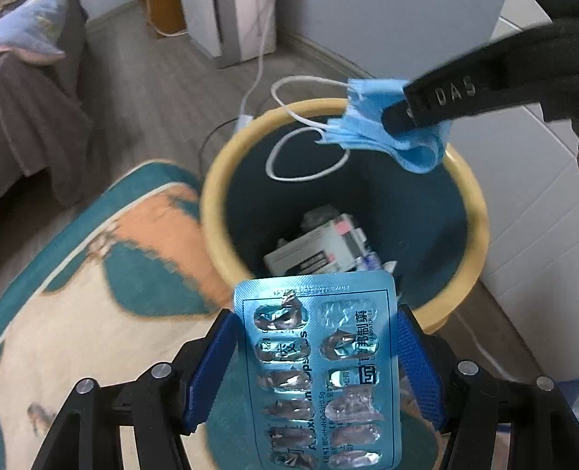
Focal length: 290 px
[INFO] yellow-rimmed bin pixel: (211, 193)
[INFO] farther from camera (the point at (125, 235) vs the point at (380, 157)): point at (380, 157)
[INFO] nearest to cam (the point at (530, 204)|the patterned rug at (97, 296)): patterned rug at (97, 296)
